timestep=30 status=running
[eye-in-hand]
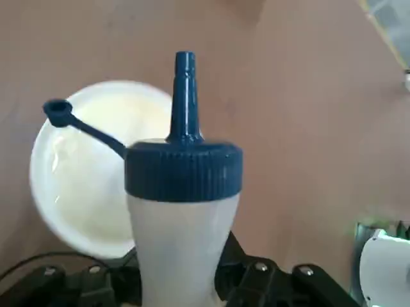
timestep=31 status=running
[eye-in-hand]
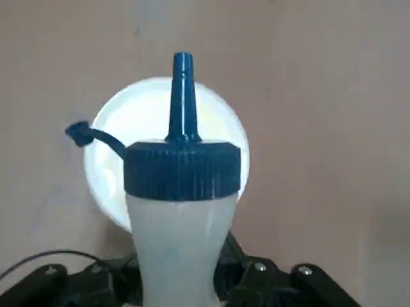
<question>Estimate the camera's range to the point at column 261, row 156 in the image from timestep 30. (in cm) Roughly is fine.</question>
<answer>40 cm</answer>
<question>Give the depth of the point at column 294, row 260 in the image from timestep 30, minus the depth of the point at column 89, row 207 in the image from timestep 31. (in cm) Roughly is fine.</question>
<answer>16 cm</answer>
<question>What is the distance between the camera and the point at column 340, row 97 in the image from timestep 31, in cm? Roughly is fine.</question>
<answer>41 cm</answer>
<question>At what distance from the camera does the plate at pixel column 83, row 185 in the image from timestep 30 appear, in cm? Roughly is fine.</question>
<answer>25 cm</answer>
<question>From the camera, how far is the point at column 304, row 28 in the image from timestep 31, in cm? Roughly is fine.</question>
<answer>41 cm</answer>
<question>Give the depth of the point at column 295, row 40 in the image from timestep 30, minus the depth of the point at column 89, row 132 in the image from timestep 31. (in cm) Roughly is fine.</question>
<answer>22 cm</answer>
